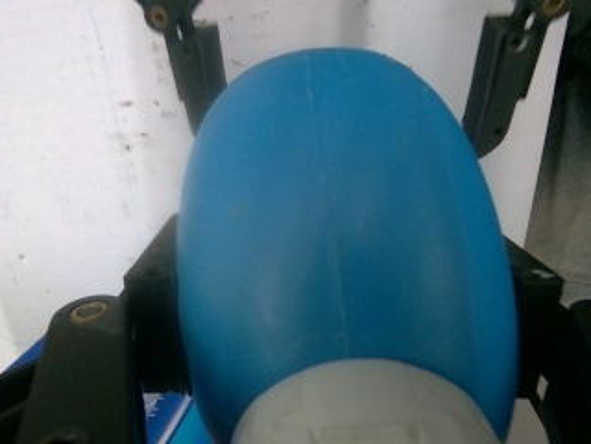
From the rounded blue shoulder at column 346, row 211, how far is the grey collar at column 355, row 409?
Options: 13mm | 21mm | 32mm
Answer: 32mm
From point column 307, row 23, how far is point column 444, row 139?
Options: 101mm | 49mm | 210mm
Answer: 210mm
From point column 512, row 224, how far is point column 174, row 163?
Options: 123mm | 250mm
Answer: 250mm
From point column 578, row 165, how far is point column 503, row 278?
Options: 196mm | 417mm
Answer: 417mm
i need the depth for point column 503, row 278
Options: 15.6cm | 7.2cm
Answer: 7.2cm
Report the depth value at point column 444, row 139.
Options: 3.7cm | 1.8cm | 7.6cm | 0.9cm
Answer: 7.6cm
